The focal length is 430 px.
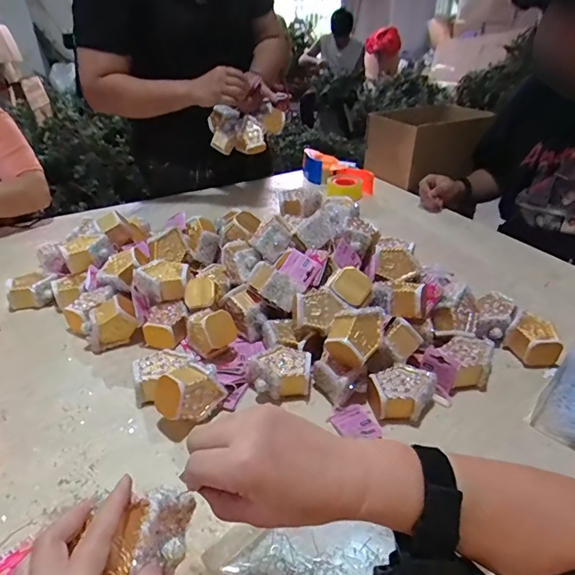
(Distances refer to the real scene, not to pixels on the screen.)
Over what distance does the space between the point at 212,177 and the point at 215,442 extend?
42.25 inches

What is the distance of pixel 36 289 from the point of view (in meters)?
0.744

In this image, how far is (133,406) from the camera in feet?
1.868

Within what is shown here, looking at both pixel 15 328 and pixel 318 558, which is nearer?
pixel 318 558

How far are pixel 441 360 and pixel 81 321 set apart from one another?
1.742ft

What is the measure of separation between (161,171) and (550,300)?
999mm

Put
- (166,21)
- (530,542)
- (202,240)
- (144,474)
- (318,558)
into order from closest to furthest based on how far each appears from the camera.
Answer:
(530,542), (318,558), (144,474), (202,240), (166,21)

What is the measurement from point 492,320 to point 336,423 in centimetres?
30.1

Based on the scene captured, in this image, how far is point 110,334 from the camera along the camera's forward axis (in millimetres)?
649

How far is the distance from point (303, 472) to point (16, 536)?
1.165ft

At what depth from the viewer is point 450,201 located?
114.9 cm

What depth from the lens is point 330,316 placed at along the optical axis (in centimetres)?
60.2

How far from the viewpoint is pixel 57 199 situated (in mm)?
2280

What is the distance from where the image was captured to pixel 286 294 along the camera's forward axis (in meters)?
0.641

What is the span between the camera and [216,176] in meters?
1.253

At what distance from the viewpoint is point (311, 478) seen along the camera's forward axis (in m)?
0.269

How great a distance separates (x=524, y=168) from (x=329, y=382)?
836 mm

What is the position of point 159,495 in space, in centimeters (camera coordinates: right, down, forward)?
(-8.6, 14.0, 28.8)

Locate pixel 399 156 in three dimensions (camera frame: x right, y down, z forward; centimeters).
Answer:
(33.8, -39.5, 129.5)

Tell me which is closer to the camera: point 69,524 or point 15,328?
point 69,524

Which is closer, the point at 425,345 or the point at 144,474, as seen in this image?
the point at 144,474

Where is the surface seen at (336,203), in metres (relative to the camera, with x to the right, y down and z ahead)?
(0.092, -0.158, 0.810)

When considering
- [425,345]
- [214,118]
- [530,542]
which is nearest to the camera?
[530,542]
